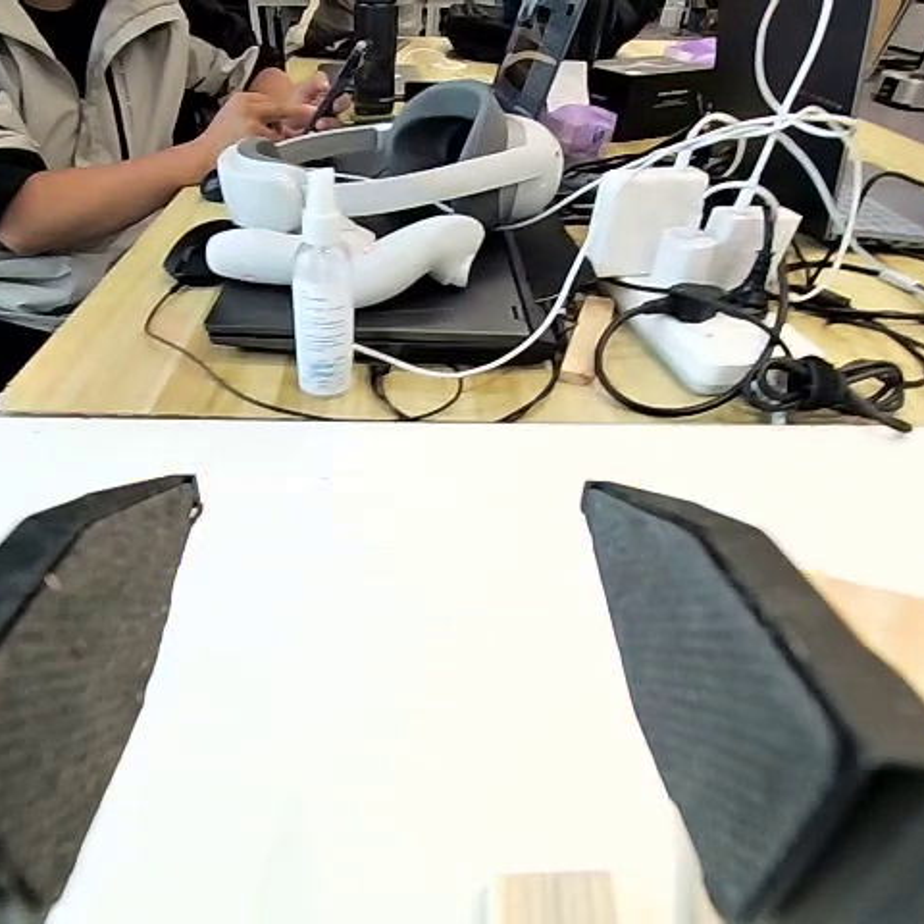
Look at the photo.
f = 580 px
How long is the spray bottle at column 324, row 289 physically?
5.4 inches
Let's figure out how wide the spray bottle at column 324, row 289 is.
1.5 inches
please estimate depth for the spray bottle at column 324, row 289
14.2 inches
